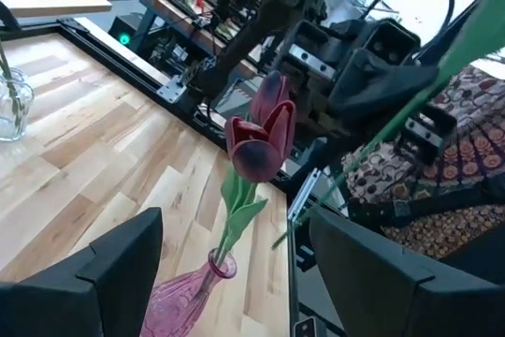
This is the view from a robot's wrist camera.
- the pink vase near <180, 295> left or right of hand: left
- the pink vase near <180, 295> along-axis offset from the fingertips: 0.174 meters
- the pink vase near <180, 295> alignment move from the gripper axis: 0.047 meters to the left, 0.191 meters down
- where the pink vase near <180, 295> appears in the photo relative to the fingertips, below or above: below
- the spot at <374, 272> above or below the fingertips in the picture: below
